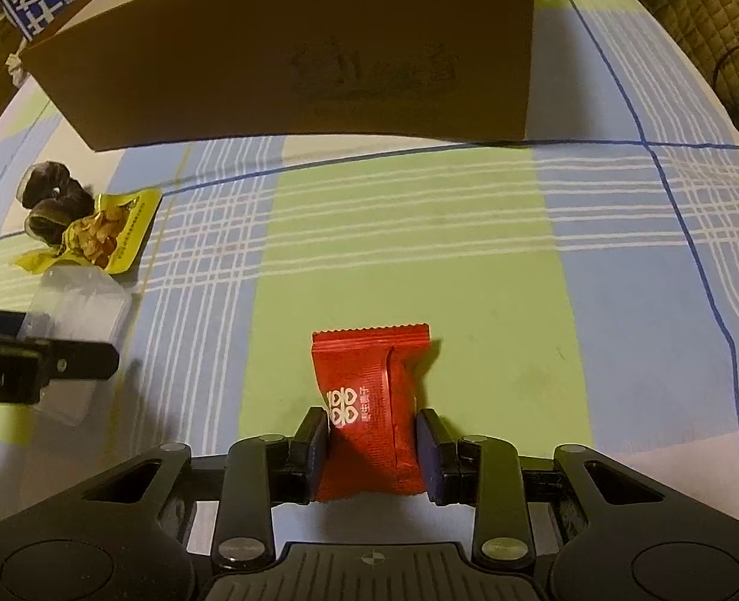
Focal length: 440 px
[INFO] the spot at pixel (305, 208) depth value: 23.9 cm
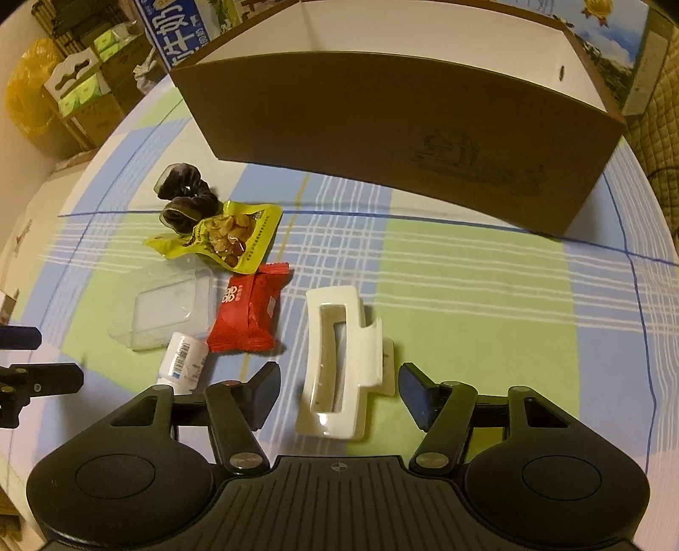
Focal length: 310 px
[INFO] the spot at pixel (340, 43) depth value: 34.1 cm
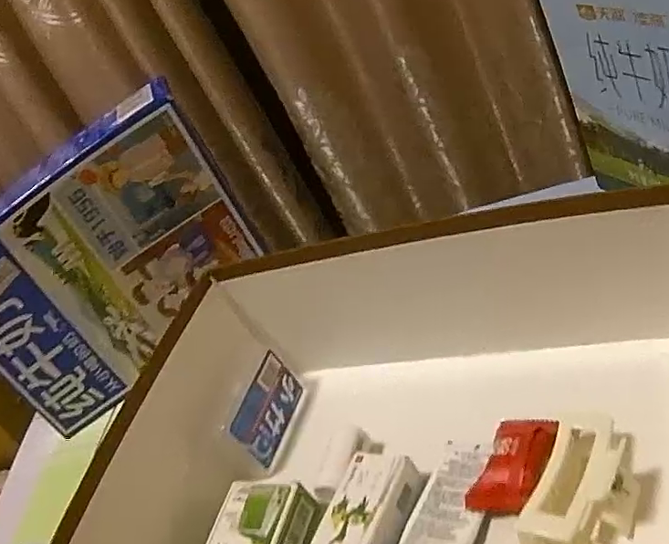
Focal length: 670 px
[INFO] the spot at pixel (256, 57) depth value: 147.0 cm
